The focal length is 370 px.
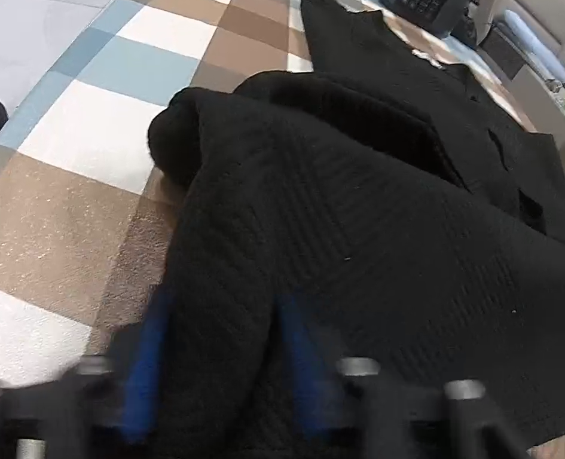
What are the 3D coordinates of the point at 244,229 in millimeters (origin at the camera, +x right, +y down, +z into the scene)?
(-12, 0, 120)

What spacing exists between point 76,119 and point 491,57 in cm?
315.3

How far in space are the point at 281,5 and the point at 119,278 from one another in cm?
40.0

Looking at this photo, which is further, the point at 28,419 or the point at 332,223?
the point at 332,223

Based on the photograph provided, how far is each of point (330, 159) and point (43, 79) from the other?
196mm

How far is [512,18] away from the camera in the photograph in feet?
7.26

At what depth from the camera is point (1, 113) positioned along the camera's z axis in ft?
2.31

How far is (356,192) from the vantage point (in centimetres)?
16.1

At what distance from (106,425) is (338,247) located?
4.45 inches

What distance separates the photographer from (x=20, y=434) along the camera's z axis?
57 millimetres

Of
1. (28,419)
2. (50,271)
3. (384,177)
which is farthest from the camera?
(384,177)

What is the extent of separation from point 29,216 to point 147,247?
2.42 inches

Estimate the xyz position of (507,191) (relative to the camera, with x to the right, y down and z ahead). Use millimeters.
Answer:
(221, -32, 313)

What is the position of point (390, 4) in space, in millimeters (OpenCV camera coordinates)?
(381, -715, 1015)

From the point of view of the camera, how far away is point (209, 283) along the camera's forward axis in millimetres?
114

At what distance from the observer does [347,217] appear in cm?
15.8

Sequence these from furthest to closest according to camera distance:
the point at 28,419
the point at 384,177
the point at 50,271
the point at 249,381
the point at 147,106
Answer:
the point at 147,106, the point at 384,177, the point at 50,271, the point at 249,381, the point at 28,419

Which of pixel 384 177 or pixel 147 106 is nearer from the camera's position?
pixel 384 177

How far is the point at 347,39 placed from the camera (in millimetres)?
366

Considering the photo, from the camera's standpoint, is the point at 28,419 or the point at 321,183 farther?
the point at 321,183

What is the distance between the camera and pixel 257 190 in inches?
5.14

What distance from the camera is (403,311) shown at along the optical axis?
16.3cm

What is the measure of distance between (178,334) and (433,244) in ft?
0.43
